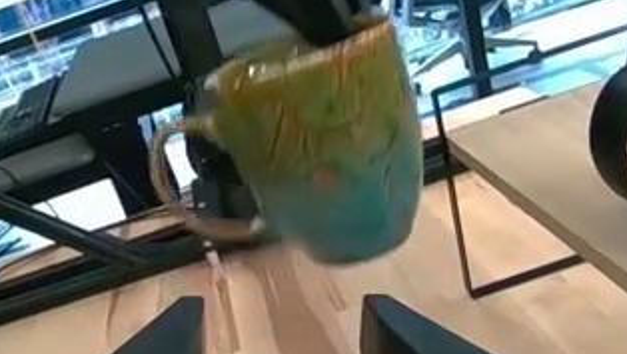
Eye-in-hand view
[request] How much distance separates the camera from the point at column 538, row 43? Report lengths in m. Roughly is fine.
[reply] Somewhere near 3.70m.
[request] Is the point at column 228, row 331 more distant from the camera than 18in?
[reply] Yes
